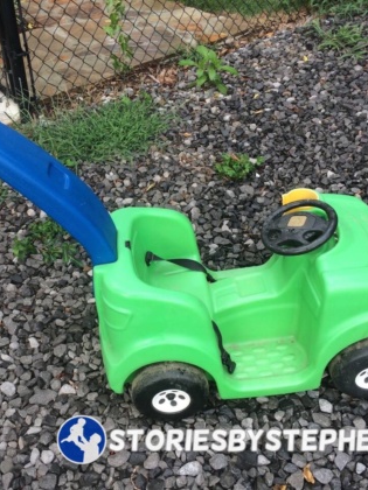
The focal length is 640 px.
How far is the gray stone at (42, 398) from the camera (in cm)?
182.9
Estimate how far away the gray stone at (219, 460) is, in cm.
164.5
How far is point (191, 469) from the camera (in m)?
1.633
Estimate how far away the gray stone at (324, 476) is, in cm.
159.1
